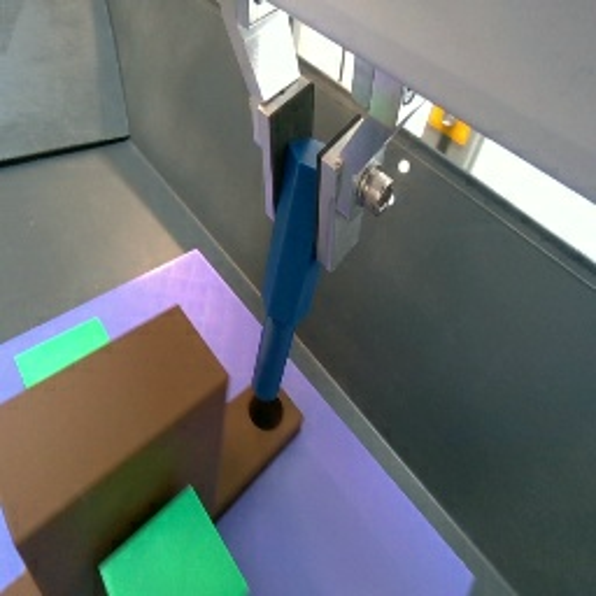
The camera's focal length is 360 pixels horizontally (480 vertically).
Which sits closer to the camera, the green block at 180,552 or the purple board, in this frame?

The green block is nearer the lens.

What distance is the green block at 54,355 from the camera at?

The camera is 5.3 inches from the green block at 54,355.

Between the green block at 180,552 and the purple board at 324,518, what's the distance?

roughly 3.6 inches

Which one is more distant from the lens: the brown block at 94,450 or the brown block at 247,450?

I think the brown block at 247,450.

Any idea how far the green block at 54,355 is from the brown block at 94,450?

Somewhere around 2.3 inches.

